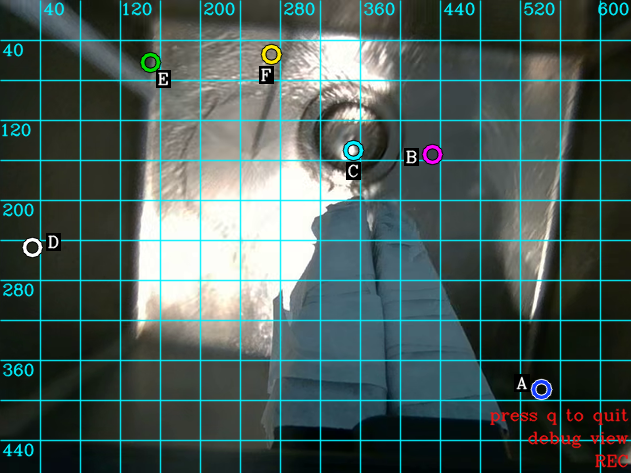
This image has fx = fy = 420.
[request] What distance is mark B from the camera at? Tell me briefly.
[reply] Mark B lies at roughly 472 millimeters from the camera.
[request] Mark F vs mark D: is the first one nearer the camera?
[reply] No
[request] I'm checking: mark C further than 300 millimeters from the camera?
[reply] Yes
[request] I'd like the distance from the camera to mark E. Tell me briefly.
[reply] From the viewpoint of this photo, mark E is 489 millimeters away.
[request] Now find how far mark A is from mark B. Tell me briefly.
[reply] Straight-line distance, mark B to mark A: 287 millimeters.
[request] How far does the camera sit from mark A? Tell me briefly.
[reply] Looking through the camera, mark A is about 453 millimeters away.
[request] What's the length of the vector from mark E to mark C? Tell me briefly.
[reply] Measured in 3D, the distance from mark E to mark C is 255 millimeters.
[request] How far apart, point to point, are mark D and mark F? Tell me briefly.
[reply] The distance from mark D to mark F is 309 millimeters.
